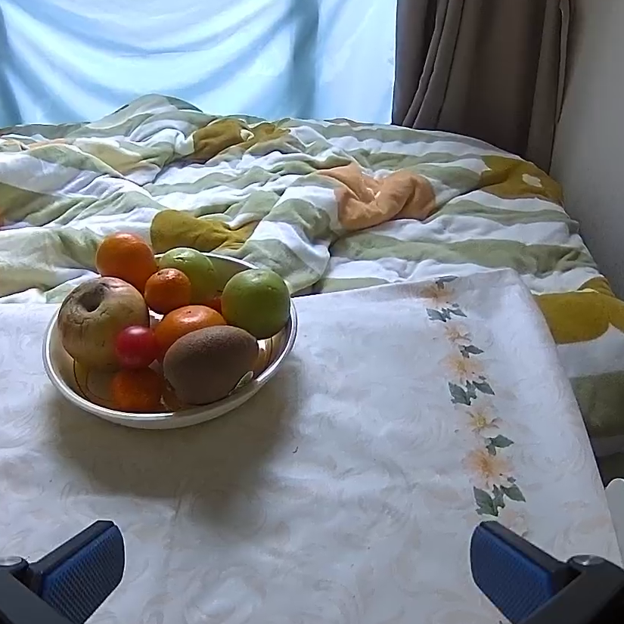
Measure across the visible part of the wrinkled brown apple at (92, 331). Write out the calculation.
True span ≈ 6.7 cm
Edges: (74, 358), (126, 282)
Span in the image = √((126 - 74)² + (358 - 282)²) = 92 px
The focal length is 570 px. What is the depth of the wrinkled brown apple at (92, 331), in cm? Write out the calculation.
Distance = focal length × true span / span in the image = 570 × 6.7 / 92 = 41.5 cm
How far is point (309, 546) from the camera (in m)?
0.331
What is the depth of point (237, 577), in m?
0.315
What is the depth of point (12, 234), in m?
0.825
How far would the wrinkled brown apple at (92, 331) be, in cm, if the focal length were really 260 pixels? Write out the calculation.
Distance = focal length × true span / span in the image = 260 × 6.7 / 92 = 18.9 cm
